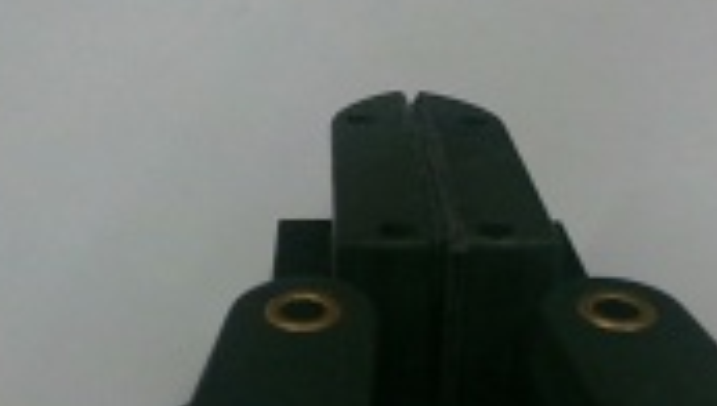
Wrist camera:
Which object lies further away from the lens, the spot at x=43, y=345 or the spot at x=511, y=316? I think the spot at x=43, y=345.
Which object lies further away from the lens, the spot at x=292, y=196 or the spot at x=457, y=370? I think the spot at x=292, y=196.
Can you tell how far the spot at x=163, y=308 is from the camera? (Unit: mm) No need to be exact. Close to 145 mm.
Please tell me the depth of the spot at x=259, y=246 as seen from the camera. (Unit: mm) No need to be exact. About 148 mm.
Would you say the spot at x=147, y=370 lies more than 60 mm from where the camera is? Yes.
Find the distance between the spot at x=292, y=196 and the spot at x=457, y=370. (Unit: mm) No need to be exact. approx 73 mm
how far the spot at x=163, y=308 from the spot at x=259, y=246
(Unit: mm) No need to be exact. Just about 18 mm.
